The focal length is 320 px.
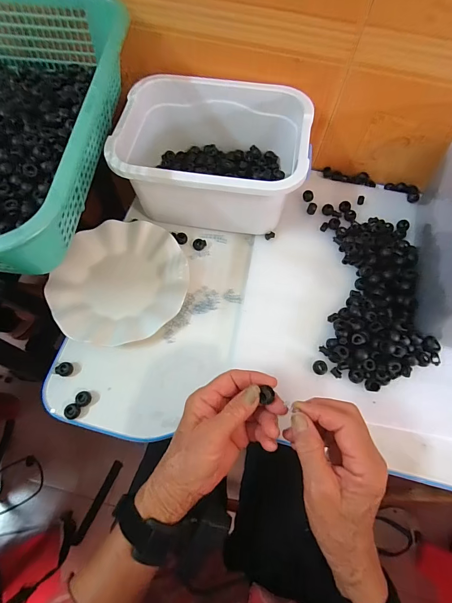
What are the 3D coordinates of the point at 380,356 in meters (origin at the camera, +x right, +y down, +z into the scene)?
(0.190, 0.068, 0.394)

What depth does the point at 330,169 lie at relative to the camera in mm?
549

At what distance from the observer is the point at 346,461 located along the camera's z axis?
26.5cm

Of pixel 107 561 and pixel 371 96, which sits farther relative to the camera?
pixel 371 96

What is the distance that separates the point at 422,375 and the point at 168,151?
0.51 m

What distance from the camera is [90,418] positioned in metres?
0.38

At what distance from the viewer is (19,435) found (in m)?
0.94

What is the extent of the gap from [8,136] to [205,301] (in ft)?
0.97

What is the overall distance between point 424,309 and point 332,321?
4.36 inches

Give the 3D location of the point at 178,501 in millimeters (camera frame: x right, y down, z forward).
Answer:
(-43, 182, 290)

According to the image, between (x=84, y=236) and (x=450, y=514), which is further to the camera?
(x=450, y=514)

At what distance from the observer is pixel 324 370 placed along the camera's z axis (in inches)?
15.69

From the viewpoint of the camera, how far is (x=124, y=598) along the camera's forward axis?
27.6cm

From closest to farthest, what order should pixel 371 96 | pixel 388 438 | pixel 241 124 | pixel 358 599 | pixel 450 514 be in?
pixel 358 599 < pixel 388 438 < pixel 371 96 < pixel 241 124 < pixel 450 514

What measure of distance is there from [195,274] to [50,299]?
0.636ft

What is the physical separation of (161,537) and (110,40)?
51.7cm

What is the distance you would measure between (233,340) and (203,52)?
1.358 ft

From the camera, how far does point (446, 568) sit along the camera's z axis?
795 mm

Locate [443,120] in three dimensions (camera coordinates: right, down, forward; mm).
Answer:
(300, -250, 440)

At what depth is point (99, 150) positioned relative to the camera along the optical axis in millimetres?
392

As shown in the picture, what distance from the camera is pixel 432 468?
37.6 cm

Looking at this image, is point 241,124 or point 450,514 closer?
point 241,124

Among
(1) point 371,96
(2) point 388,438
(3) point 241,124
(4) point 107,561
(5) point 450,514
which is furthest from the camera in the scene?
(5) point 450,514
